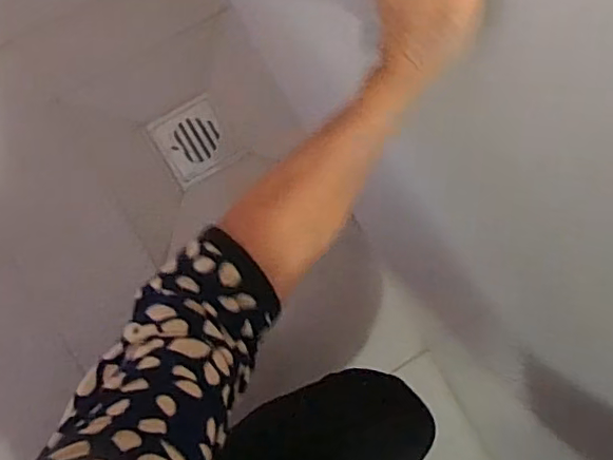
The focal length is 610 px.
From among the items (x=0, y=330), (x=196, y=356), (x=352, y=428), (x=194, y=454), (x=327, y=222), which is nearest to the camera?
(x=194, y=454)

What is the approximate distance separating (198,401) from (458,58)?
0.767ft

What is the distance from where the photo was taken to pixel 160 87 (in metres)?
0.77

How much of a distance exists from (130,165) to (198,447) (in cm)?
54.6

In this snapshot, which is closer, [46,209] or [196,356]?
[196,356]

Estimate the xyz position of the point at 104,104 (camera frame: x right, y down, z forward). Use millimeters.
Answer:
(-254, -158, 750)

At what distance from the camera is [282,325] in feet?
2.63

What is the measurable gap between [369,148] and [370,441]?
361mm

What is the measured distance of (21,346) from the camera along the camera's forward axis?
729 millimetres

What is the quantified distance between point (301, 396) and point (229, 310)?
31.3cm

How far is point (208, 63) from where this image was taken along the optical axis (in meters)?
0.78

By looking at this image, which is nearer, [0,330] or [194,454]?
[194,454]

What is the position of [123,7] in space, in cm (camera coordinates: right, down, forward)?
(-23.0, -28.0, 75.2)

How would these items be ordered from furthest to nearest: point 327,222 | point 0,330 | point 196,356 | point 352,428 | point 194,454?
1. point 0,330
2. point 352,428
3. point 327,222
4. point 196,356
5. point 194,454

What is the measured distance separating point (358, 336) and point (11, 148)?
50.3cm

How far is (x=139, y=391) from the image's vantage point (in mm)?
287

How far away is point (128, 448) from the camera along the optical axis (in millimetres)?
253

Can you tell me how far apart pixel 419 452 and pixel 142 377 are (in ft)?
1.34

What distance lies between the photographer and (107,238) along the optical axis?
756 mm

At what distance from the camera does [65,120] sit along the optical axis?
2.430 ft

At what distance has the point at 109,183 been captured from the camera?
759mm

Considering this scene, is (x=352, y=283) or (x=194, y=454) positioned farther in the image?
(x=352, y=283)

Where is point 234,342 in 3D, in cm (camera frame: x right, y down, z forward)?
(-4.1, 6.4, 34.5)
